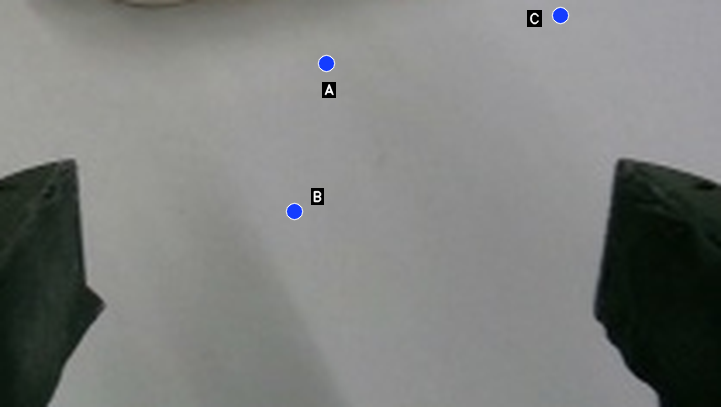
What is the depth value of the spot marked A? 191 millimeters
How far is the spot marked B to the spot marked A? 43 millimeters
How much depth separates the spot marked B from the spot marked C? 60 millimeters
